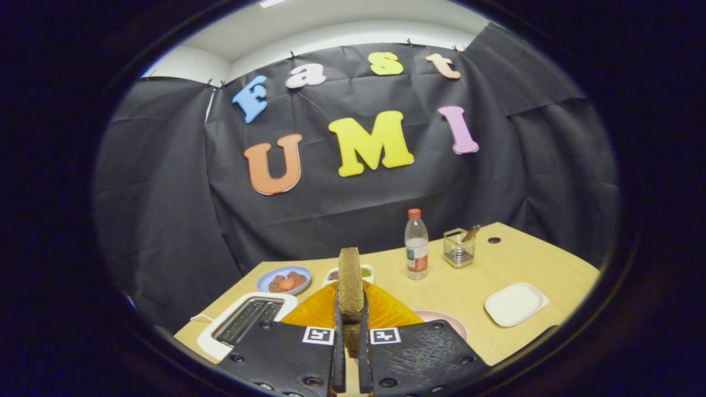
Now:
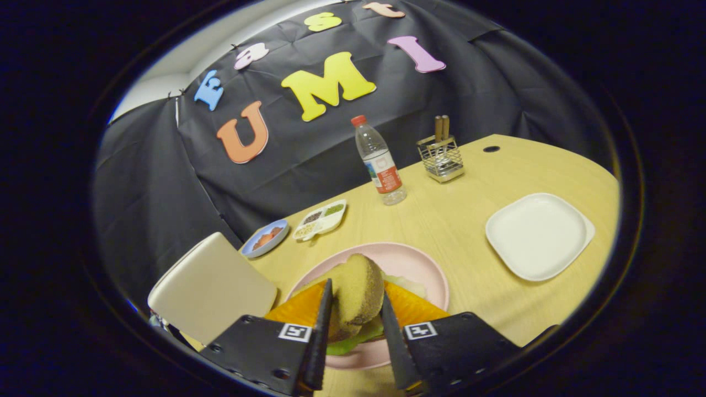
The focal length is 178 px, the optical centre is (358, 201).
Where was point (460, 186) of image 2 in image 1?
[468, 271]
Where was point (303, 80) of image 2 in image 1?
[351, 131]
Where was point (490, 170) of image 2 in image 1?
[491, 260]
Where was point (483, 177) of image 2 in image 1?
[485, 265]
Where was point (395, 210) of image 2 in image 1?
[419, 285]
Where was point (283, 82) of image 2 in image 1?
[331, 126]
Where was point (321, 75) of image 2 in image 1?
[369, 131]
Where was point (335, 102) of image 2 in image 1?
[374, 166]
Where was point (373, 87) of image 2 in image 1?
[411, 159]
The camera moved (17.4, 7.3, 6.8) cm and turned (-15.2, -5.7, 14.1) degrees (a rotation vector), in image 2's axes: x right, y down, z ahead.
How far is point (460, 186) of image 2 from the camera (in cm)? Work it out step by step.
Match in image 1: (468, 271)
Lens distortion: too large to triangulate
Depth ≈ 32.9 cm
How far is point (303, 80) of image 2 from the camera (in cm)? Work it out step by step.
Match in image 1: (351, 131)
Lens distortion: too large to triangulate
Depth ≈ 59.7 cm
